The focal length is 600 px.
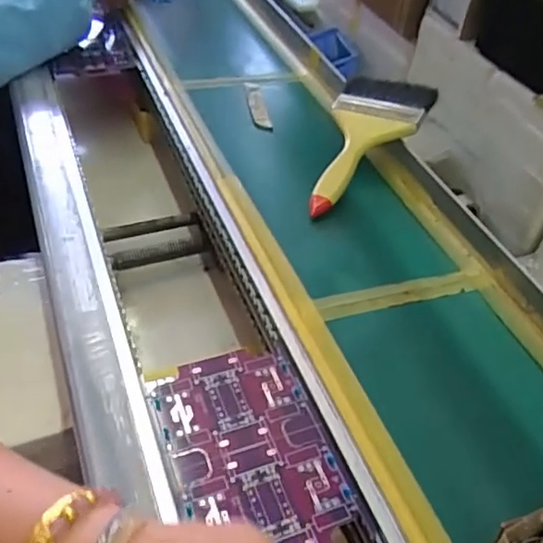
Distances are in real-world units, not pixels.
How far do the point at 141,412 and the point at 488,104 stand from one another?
520 mm

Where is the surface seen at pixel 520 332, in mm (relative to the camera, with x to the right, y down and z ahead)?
(202, 50, 480)

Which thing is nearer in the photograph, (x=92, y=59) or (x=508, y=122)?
(x=508, y=122)

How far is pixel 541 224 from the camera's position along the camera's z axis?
650mm

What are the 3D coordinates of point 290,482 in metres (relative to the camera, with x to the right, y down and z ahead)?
(0.013, 0.139, 0.392)

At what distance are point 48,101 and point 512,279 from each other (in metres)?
0.582

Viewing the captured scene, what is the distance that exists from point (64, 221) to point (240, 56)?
0.406 meters

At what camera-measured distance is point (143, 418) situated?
1.354 ft

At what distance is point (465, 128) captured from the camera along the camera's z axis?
0.727m

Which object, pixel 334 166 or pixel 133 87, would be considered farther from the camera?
pixel 133 87

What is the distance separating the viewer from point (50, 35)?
0.792 metres

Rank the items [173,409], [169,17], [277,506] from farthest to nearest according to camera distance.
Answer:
[169,17] → [173,409] → [277,506]

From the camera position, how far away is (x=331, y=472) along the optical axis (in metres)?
0.397

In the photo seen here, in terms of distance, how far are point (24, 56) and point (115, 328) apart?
47.5 cm

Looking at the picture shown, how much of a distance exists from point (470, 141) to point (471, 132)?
0.035 feet

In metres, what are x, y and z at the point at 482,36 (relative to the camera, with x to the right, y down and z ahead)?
(0.237, -0.264, 0.677)

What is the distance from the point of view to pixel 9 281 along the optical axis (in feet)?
2.645

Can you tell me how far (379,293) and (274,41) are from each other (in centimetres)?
49.7

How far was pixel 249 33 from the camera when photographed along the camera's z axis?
91.4cm

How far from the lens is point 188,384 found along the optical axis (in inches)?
17.52

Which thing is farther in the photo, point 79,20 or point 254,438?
point 79,20

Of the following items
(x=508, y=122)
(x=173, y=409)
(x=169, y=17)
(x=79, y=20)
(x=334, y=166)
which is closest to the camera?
(x=173, y=409)

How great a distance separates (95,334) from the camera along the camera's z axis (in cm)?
45.6
